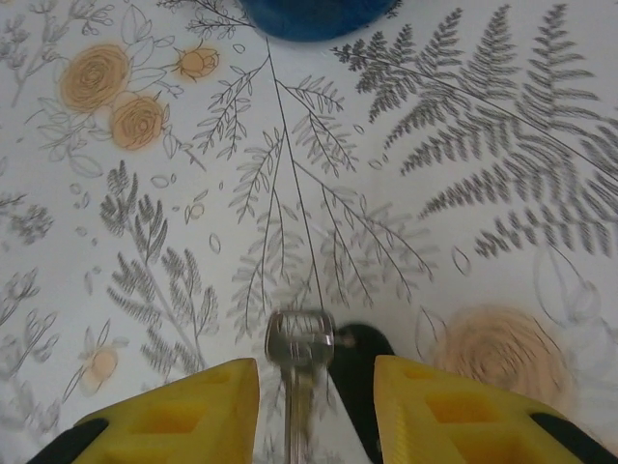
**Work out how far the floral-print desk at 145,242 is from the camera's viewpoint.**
It's about 15.3 centimeters away.

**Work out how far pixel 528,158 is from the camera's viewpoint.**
It's about 13.2 centimeters away.

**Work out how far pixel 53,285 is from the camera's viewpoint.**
It's about 15.6 centimeters away.

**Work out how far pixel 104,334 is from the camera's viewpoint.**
It's about 14.5 centimeters away.

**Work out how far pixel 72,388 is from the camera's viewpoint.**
It's about 14.2 centimeters away.

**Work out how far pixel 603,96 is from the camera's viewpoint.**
It's about 13.2 centimeters away.

